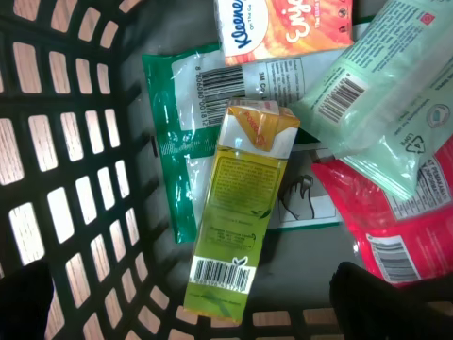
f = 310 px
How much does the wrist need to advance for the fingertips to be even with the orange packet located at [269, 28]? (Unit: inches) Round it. About 4 inches.
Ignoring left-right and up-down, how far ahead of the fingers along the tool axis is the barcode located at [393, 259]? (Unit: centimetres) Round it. About 8 centimetres.
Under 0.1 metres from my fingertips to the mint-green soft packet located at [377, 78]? No.
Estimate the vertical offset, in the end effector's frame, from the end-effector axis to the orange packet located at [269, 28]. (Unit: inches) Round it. Up 3 inches.
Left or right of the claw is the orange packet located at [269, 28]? Right.
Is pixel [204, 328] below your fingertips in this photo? Yes.
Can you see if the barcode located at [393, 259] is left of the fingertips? No.
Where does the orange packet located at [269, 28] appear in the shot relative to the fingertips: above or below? Above.
